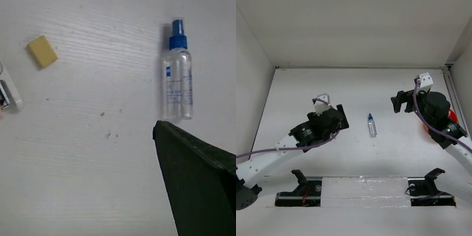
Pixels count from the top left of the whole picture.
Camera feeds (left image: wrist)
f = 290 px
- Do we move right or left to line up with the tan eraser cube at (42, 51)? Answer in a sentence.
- From the hand's current position, the tan eraser cube at (42, 51) is to the left.
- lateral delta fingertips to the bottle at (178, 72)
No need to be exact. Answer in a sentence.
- Taken left-right from the claw, the bottle at (178, 72) is located 0.13 m right.
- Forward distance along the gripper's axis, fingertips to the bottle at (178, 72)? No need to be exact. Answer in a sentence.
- The remaining forward travel before the fingers are even with the bottle at (178, 72) is 0.17 m.
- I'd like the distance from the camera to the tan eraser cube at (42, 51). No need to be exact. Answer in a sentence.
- The camera's distance to the tan eraser cube at (42, 51) comes out to 0.33 m.
